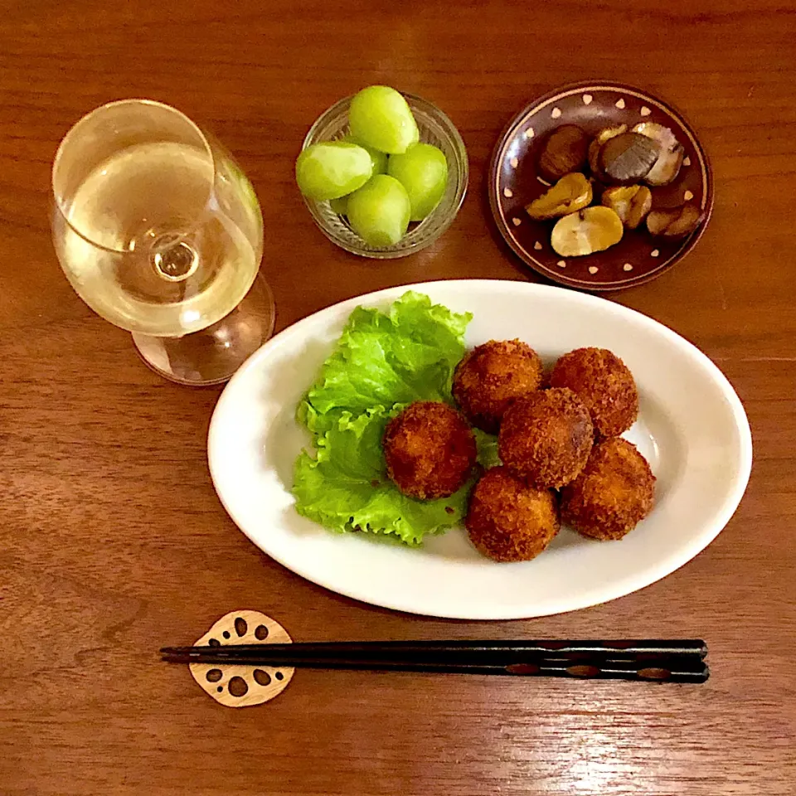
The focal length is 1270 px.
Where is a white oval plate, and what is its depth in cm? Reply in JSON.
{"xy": [448, 561], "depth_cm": 51.9}
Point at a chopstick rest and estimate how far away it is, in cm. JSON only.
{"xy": [239, 675], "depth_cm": 51.2}
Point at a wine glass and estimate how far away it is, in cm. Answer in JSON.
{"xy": [162, 239], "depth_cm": 47.6}
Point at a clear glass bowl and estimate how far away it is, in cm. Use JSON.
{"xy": [418, 230], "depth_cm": 53.8}
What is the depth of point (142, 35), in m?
0.556
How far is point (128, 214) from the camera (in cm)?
47.6
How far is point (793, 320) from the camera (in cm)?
54.1
